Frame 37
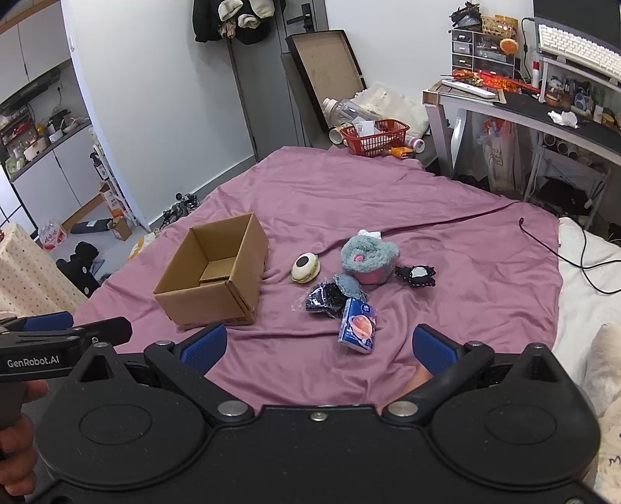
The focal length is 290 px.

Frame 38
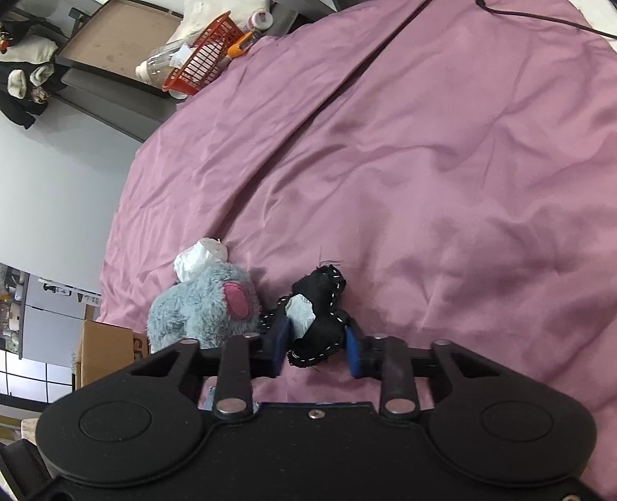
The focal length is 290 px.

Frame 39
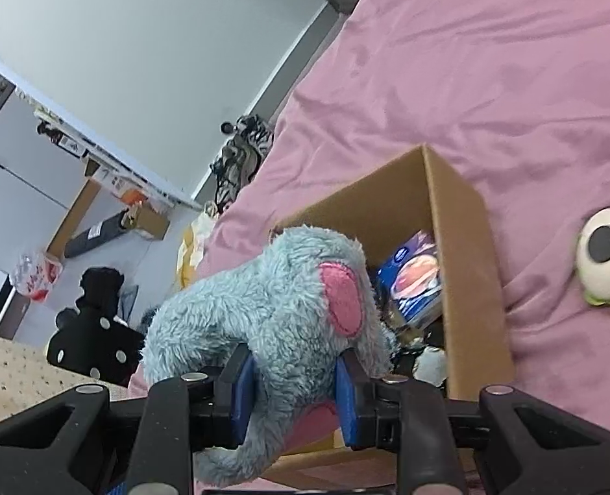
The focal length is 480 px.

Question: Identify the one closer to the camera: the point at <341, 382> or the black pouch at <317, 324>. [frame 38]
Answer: Pretty sure it's the black pouch at <317, 324>.

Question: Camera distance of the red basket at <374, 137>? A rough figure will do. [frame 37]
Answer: Roughly 80 centimeters.

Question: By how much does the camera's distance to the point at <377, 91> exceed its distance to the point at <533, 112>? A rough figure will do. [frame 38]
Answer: My estimate is 8 centimeters.

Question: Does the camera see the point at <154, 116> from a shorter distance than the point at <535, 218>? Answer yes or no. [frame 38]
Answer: No

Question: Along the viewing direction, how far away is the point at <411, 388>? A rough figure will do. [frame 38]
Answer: It's 6 centimeters away.

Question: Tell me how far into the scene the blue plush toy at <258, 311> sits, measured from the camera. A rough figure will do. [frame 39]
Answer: The depth is 13 centimeters.

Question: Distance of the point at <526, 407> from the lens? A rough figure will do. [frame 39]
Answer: That's 8 centimeters.

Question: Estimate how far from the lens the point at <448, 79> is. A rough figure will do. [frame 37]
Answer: Estimated at 65 centimeters.

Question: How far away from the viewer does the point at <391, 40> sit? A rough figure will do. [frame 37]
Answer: Looks like 91 centimeters.

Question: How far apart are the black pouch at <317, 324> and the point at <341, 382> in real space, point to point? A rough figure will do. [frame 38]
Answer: 5 centimeters or so.

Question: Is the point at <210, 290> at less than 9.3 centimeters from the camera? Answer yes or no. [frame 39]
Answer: No

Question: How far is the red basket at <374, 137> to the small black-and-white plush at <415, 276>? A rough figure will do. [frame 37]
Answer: Somewhere around 53 centimeters.

